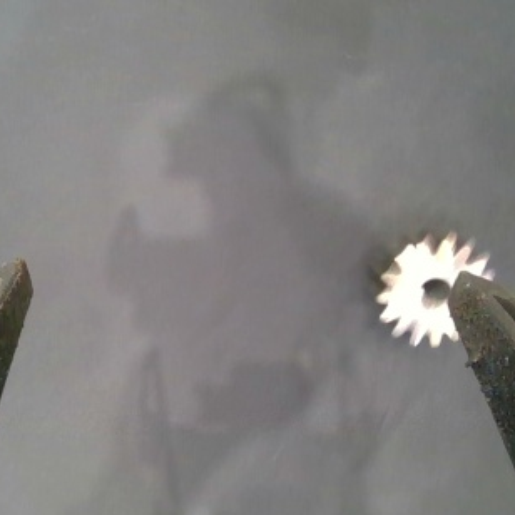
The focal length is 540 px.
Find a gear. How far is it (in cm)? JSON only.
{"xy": [427, 266], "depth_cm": 24.8}
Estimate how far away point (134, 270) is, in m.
0.289
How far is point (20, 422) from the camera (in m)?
0.324
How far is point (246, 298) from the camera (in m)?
0.290
